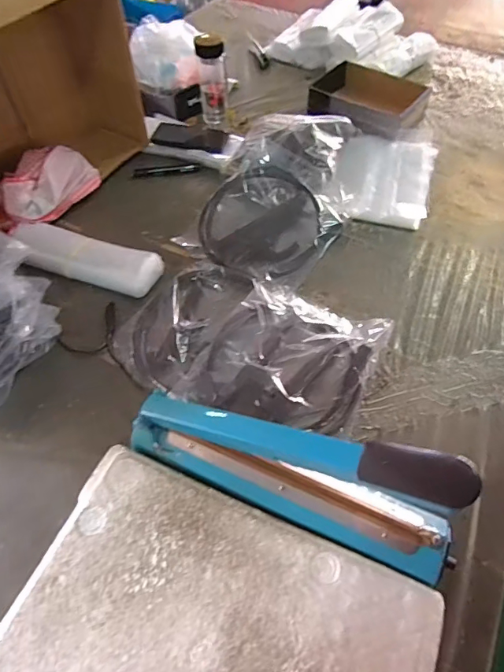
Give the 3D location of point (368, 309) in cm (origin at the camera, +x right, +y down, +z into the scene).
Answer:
(19.8, -4.5, 75.5)

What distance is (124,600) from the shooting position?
0.458 meters

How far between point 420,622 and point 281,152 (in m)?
0.782

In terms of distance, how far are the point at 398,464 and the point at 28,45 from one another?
0.926 meters

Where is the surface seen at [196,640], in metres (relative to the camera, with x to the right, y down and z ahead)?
(-0.054, 0.299, 0.438)

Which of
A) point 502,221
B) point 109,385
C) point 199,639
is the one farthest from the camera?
point 502,221

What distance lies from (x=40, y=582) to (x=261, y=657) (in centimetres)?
24.0

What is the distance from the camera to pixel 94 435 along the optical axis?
0.629m

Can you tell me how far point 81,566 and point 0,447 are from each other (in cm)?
23.2

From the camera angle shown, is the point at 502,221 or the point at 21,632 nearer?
the point at 21,632

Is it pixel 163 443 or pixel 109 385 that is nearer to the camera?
pixel 163 443

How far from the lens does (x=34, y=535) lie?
0.548m

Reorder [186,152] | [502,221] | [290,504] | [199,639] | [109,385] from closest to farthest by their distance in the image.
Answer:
[199,639] → [290,504] → [109,385] → [502,221] → [186,152]

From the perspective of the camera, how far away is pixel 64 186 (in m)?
0.855

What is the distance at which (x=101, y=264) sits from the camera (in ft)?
2.512

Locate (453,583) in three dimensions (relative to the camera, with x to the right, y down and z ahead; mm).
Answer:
(233, 285, 514)

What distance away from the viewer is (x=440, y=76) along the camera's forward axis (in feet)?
3.928

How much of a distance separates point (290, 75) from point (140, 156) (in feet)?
1.672

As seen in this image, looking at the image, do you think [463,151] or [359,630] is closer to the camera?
[359,630]

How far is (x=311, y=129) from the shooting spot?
0.912 metres

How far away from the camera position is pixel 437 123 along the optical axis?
1.061 metres

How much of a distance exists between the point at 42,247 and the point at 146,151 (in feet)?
1.095

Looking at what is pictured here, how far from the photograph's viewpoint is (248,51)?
1255 millimetres
